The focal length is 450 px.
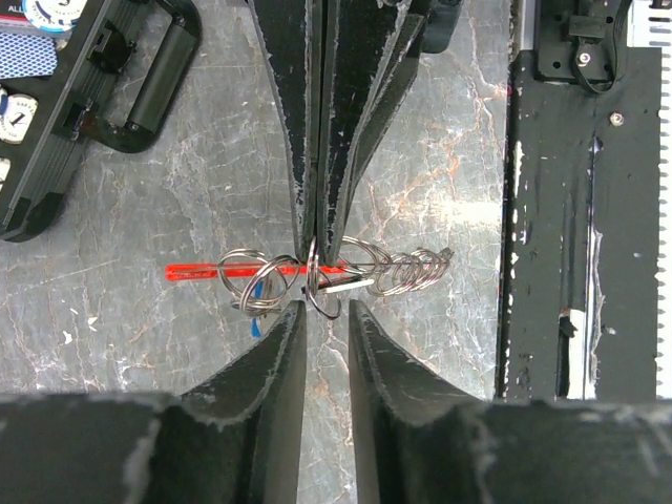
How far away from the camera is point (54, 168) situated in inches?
13.55

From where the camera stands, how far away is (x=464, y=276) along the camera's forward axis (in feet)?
1.192

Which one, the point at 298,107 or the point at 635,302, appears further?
the point at 635,302

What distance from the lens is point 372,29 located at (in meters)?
0.105

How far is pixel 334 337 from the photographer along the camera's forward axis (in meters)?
0.364

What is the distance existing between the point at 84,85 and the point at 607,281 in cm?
43.0

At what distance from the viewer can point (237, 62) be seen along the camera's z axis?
1.264 feet

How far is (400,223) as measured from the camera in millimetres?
369

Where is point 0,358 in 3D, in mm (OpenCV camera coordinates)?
(-281, 89, 374)

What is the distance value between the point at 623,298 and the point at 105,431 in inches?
15.84

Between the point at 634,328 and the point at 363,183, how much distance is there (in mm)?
240

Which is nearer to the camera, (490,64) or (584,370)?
(584,370)

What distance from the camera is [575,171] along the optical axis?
0.364m

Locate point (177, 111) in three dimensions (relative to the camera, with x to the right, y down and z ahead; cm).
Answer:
(-13.4, -11.9, 38.4)

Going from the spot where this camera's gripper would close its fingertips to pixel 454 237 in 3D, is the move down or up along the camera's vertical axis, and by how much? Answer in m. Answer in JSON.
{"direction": "up", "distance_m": 0.030}

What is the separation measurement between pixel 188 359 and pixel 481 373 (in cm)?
23.5

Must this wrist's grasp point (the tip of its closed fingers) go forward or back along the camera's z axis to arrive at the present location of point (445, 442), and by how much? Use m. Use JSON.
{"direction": "back", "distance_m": 0.112}

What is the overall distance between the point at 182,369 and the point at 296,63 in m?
0.315

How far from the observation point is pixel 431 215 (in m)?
0.368

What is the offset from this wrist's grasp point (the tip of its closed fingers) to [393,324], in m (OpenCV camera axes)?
(0.049, 0.039, 0.214)

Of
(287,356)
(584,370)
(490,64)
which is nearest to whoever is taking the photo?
(287,356)

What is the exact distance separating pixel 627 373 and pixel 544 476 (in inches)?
15.35

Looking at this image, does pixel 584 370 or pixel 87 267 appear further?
pixel 87 267

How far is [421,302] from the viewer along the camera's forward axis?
36.4 cm

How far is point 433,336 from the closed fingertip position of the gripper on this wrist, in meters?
0.231

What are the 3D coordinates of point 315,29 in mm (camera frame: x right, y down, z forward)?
(-5, -52, 106)

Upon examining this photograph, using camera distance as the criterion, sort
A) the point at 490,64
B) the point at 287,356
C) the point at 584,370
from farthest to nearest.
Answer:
1. the point at 490,64
2. the point at 584,370
3. the point at 287,356
